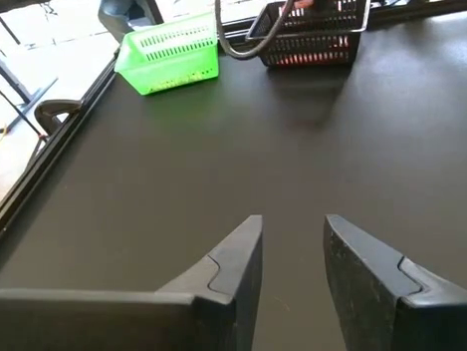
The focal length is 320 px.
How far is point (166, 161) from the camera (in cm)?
37.8
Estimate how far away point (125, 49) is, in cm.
50.4
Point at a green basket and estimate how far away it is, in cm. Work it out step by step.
Location: (166, 60)
Edge pixels: (114, 69), (216, 43)
Size in pixels = √((216 - 114)² + (69 - 43)²) = 105 px
Physical size ≈ 14.8 cm
Depth = focal length · physical size / size in pixels = 320 · 14.8 / 105 = 45.1 cm
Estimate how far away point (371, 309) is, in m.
0.064
